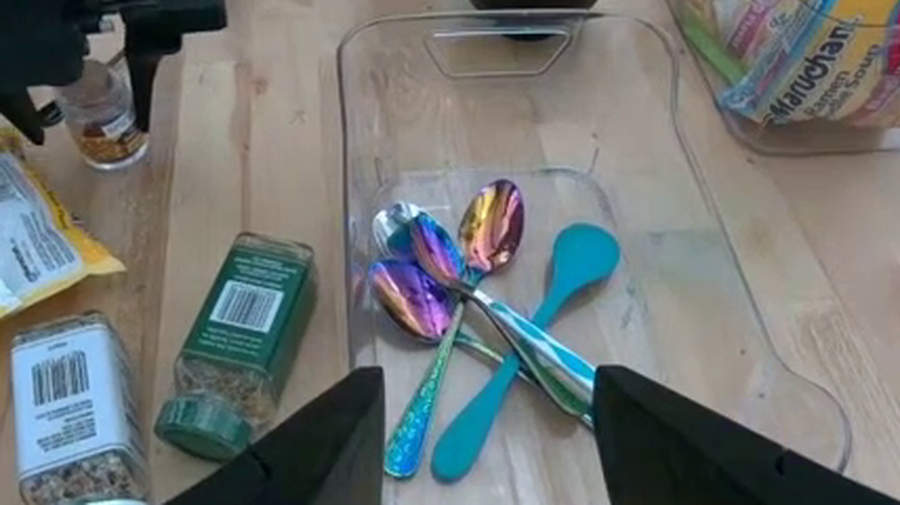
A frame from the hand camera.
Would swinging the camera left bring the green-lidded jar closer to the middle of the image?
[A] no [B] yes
[B] yes

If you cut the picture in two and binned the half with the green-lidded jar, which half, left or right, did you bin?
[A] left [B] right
[A] left

